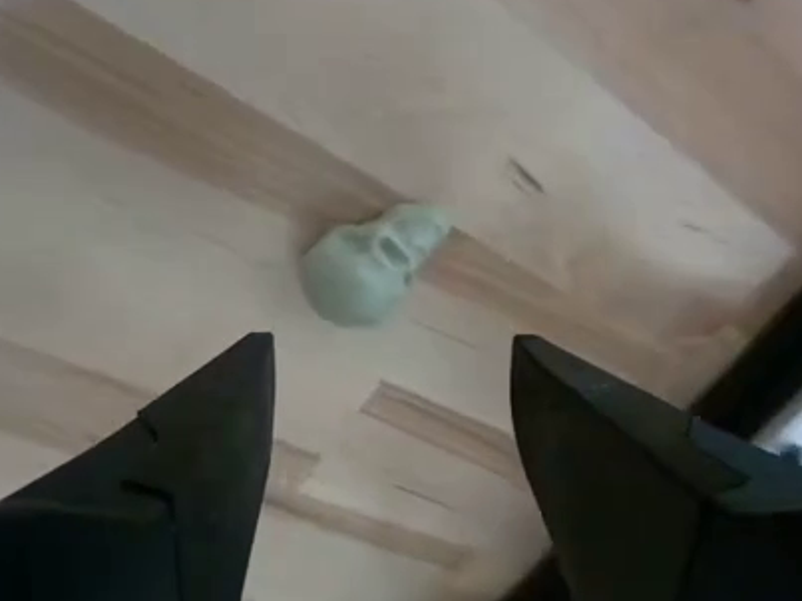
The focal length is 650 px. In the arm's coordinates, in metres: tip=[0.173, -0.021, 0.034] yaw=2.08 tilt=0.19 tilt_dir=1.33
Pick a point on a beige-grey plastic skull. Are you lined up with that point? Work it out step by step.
Beige-grey plastic skull: pixel (365, 257)
Going straight down, the gripper lands at: (370, 266)
Offset right in the picture ≈ -0.001 m
Offset up in the picture ≈ 0.000 m
Picture right, in the arm's axes = (cos(yaw), sin(yaw)) = (cos(2.08), sin(2.08)) = (-0.487, 0.873)
Picture up, in the arm's axes = (-sin(yaw), cos(yaw)) = (-0.873, -0.487)
Move = offset right × picture right + offset up × picture up = -0.001 × (-0.487, 0.873) + 0.000 × (-0.873, -0.487) = (0.000, -0.001) m
Target = tip + move = (0.173, -0.021) + (0.000, -0.001) = (0.173, -0.022) m
Distance to move = √(0.000² + (-0.001)²) = 0.001 m
Lined up (within 0.02 m)? 0.001 < 0.02, so yes
